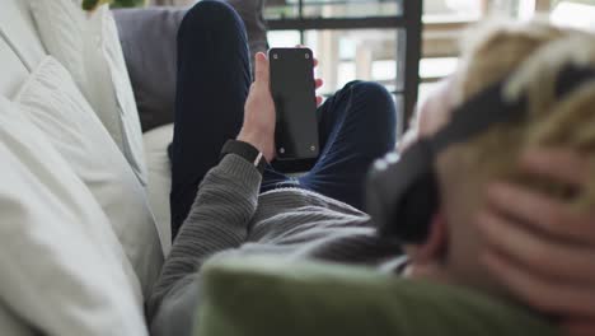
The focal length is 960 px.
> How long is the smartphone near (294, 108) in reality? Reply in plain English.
I'd guess 0.16 m.
